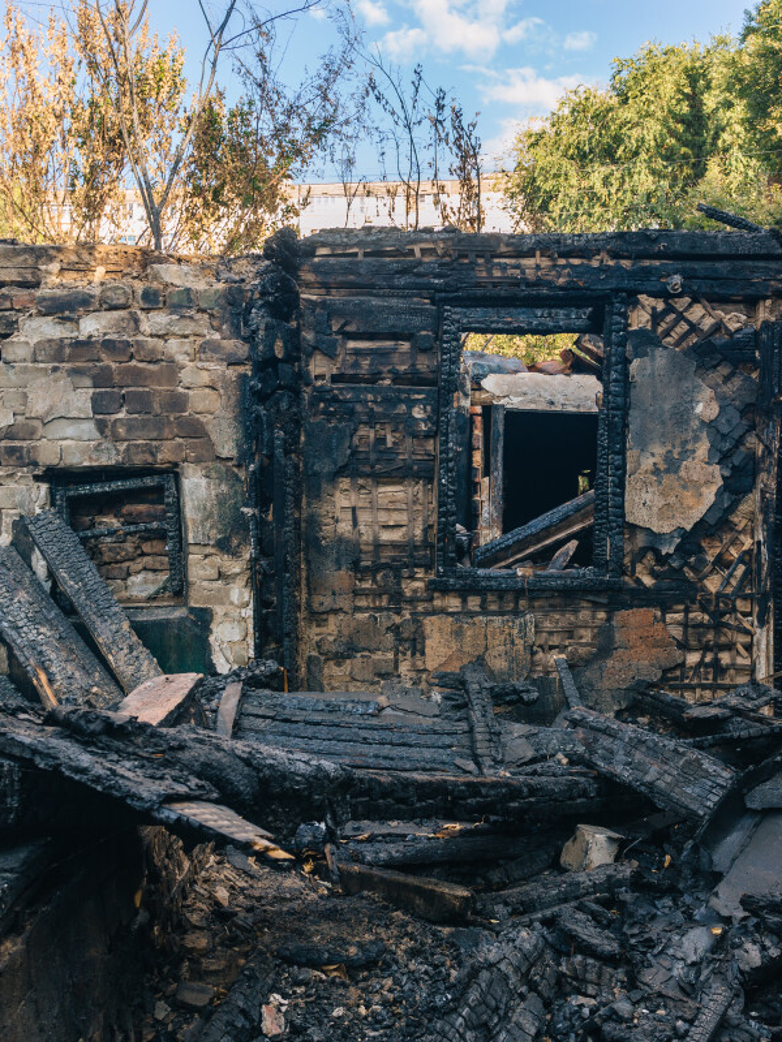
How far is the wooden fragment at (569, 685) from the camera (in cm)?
501.6
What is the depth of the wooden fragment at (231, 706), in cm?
377.1
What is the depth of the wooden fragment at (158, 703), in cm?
347.5
